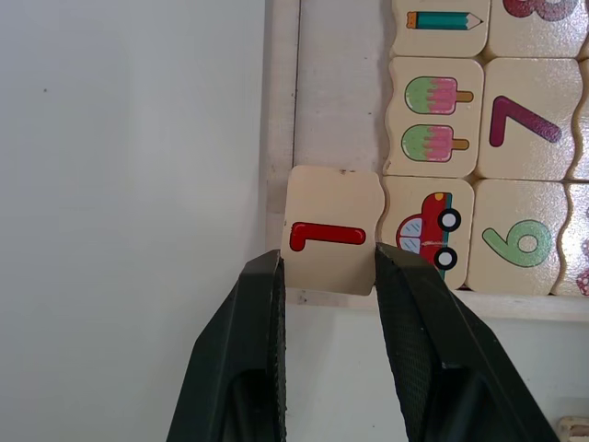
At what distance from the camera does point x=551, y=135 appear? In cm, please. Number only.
10.7
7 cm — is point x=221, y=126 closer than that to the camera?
No.
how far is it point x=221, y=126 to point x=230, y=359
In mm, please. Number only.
77
